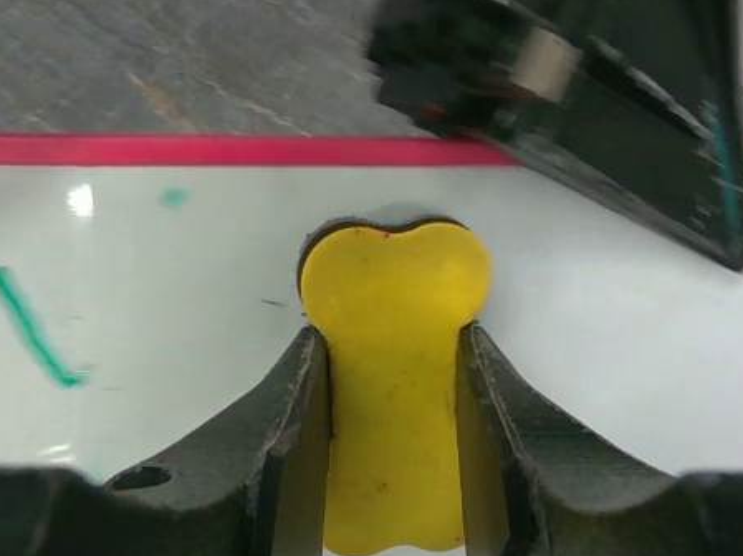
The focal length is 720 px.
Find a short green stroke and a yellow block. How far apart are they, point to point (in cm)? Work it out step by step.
Short green stroke: at (0, 278), depth ≈ 14.2 cm
Yellow block: at (394, 287), depth ≈ 13.8 cm
Difference in the image plane ≈ 7.9 cm
Depth difference = 14.2 − 13.8 = 0.4 cm
Straight-line distance = √(difference in the image plane² + depth difference²) = √(7.9² + 0.4²) = 7.9 cm
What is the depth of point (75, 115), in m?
0.362
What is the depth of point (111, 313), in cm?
14.9
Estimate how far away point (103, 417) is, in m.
0.154
